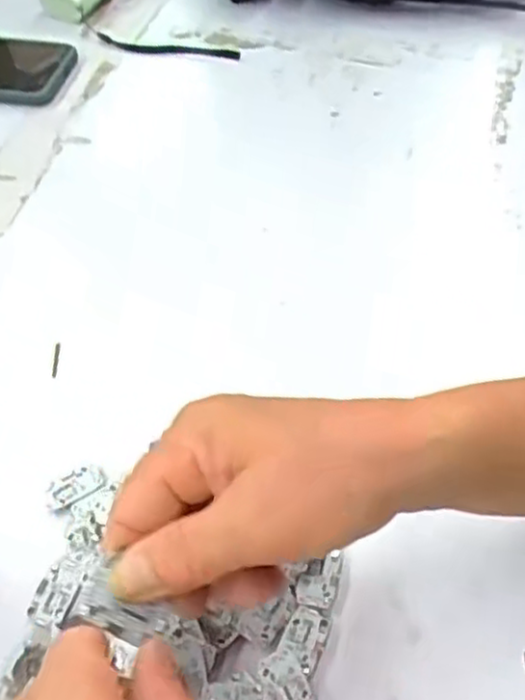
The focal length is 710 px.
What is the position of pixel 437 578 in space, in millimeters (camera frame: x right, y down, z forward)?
(83, 107, 325)

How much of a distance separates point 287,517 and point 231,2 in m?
0.560

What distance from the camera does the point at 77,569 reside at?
344 millimetres

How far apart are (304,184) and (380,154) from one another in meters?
0.064

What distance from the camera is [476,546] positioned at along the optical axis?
33.2 centimetres

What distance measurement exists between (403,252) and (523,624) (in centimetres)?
25.0

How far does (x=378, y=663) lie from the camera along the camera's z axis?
1.007ft

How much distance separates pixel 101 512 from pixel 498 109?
411mm

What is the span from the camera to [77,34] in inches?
25.61

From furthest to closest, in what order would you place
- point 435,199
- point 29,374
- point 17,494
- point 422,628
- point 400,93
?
point 400,93 > point 435,199 > point 29,374 > point 17,494 > point 422,628

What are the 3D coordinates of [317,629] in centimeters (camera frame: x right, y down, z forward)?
(2.5, 12.7, 31.5)

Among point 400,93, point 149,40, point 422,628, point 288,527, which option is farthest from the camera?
point 149,40

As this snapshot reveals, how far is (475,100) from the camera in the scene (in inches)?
21.45

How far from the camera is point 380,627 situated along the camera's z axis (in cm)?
31.3

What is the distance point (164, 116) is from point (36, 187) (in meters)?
0.111

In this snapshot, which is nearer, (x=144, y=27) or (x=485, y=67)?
(x=485, y=67)

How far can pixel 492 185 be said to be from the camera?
48.8 cm

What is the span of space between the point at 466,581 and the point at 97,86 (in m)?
0.472

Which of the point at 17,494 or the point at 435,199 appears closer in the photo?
the point at 17,494

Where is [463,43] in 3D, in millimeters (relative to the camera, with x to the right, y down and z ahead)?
(167, -252, 585)

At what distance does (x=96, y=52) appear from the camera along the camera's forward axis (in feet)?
2.016

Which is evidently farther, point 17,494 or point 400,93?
point 400,93

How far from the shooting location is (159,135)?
1.779 feet
